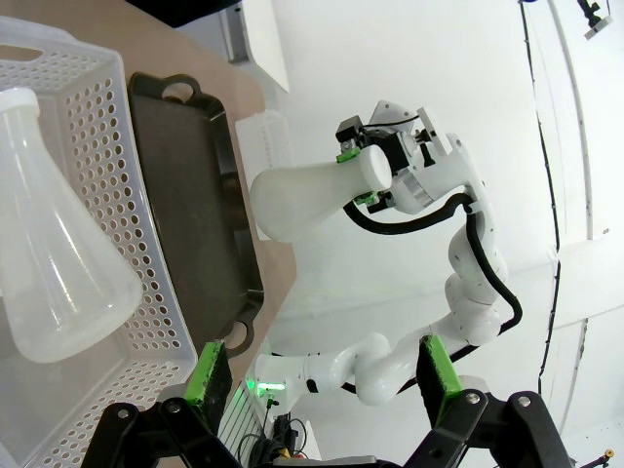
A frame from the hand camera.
What's the depth of the surface at (481, 126) in this frame?
a. 1.50 m b. 1.03 m
=> a
I want to know how far the surface at (111, 97) is from the camera.
a. 0.13 m b. 0.24 m c. 0.83 m d. 0.45 m
=> b
The surface at (189, 102) or the surface at (574, 237), which one's closer?
a. the surface at (574, 237) b. the surface at (189, 102)
=> b
Checking: how far is the surface at (570, 128) from my camera right now?
a. 0.51 m b. 1.45 m c. 0.85 m
=> b
